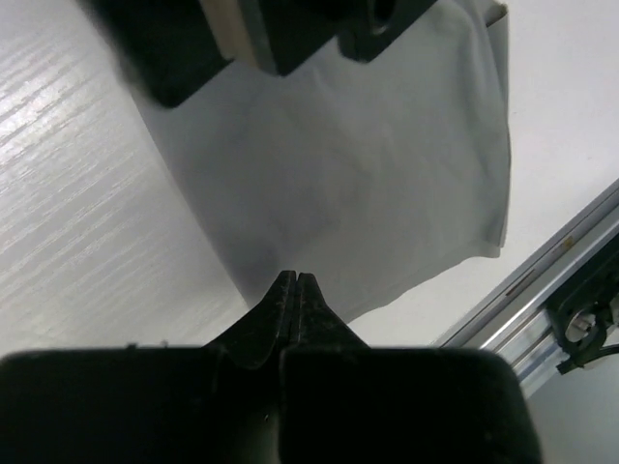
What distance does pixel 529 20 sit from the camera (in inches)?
7.05

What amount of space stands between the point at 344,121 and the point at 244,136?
4.4 centimetres

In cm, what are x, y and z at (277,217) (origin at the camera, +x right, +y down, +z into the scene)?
(-1.5, -0.8, 16.4)

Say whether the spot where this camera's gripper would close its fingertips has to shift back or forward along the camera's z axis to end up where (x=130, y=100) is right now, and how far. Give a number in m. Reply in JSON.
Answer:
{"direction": "back", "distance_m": 0.023}

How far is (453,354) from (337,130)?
139 millimetres

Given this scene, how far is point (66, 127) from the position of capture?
0.402 feet

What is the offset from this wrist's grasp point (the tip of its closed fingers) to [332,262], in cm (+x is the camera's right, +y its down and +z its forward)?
(1.6, -0.4, 3.4)

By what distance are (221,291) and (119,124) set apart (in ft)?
0.253

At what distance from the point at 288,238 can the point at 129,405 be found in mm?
139

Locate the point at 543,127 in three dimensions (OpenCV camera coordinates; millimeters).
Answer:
(127, -61, 206)

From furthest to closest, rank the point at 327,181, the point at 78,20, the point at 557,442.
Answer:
the point at 557,442 → the point at 327,181 → the point at 78,20

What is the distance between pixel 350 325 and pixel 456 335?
8.3cm

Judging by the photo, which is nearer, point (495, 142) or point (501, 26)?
point (501, 26)

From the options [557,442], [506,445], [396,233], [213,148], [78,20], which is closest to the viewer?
[506,445]

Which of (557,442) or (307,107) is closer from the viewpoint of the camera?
(307,107)

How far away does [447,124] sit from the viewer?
18.1 centimetres

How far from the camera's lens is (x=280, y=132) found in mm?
152

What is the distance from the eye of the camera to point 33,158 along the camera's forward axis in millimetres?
122

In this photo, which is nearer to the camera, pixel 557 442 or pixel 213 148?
pixel 213 148

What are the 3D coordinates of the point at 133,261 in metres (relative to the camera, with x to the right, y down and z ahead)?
(-0.069, 0.009, 0.146)

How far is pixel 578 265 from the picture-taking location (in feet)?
0.877

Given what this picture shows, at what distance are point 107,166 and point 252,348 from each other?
95mm

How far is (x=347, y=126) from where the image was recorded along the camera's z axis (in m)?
0.162

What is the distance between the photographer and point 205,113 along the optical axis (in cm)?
13.8

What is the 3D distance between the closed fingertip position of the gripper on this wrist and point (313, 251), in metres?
0.030

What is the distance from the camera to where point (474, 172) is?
0.199m

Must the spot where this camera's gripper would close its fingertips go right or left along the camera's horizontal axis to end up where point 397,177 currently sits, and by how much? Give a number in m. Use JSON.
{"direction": "right", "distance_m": 0.046}
